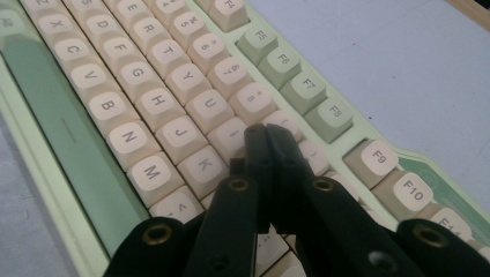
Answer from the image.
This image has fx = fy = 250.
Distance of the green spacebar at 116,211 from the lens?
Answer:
0.093 m from the camera.
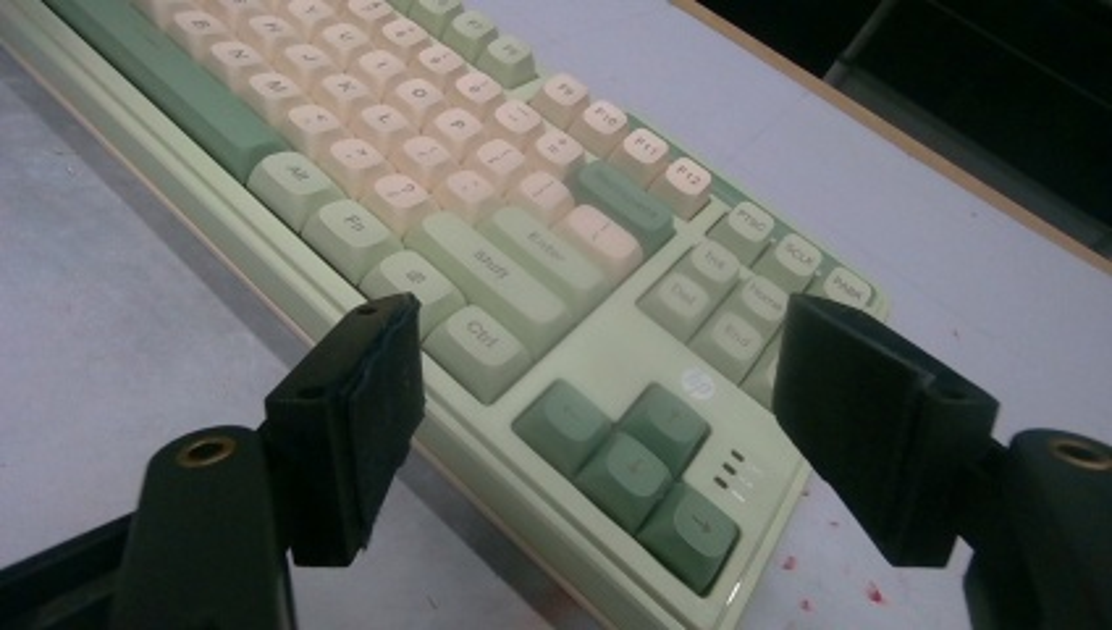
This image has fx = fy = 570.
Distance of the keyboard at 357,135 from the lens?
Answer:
0.179 m from the camera.
